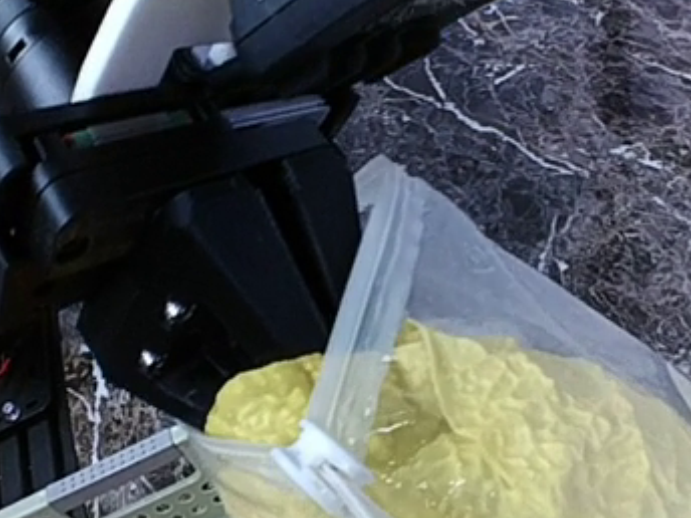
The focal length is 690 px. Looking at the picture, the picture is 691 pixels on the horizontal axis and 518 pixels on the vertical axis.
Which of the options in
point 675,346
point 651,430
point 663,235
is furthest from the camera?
point 663,235

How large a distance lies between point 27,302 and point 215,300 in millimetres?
44

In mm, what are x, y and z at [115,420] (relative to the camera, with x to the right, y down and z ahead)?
(-162, 113, 457)

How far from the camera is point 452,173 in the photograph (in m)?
0.54

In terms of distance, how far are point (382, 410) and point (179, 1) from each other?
0.272 feet

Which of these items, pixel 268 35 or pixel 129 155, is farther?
pixel 129 155

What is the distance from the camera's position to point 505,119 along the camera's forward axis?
0.57 metres

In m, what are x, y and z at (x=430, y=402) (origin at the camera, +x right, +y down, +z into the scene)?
(0.015, 0.026, 0.124)

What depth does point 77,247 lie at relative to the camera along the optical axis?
12.3 cm

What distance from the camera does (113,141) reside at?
12.6cm

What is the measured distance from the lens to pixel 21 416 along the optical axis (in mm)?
469

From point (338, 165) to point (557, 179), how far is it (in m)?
0.38

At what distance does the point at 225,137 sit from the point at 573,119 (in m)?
0.46

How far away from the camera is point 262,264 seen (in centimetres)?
13.4

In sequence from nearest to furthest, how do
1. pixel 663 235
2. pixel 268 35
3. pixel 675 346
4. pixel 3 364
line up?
pixel 268 35 < pixel 675 346 < pixel 663 235 < pixel 3 364

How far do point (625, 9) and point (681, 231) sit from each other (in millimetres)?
322

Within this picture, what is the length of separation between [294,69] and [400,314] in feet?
0.17

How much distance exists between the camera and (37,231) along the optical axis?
11.9 centimetres

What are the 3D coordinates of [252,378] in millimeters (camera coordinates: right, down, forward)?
(-18, 23, 132)

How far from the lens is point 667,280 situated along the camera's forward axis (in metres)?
0.41

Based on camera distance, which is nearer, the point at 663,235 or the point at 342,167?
the point at 342,167

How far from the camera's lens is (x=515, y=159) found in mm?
529

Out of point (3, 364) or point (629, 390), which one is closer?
point (629, 390)
